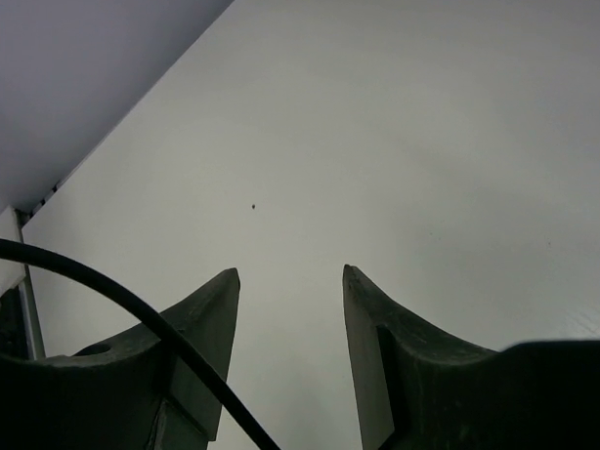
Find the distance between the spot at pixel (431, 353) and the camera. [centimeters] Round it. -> about 7 cm
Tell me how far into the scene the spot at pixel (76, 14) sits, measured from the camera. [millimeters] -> about 546 mm
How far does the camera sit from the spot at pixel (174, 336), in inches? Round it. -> about 3 in
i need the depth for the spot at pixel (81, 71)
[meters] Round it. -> about 0.59 m
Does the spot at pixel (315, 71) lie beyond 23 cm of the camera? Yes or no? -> yes
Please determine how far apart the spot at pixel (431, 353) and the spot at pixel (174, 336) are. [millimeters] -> about 52 mm
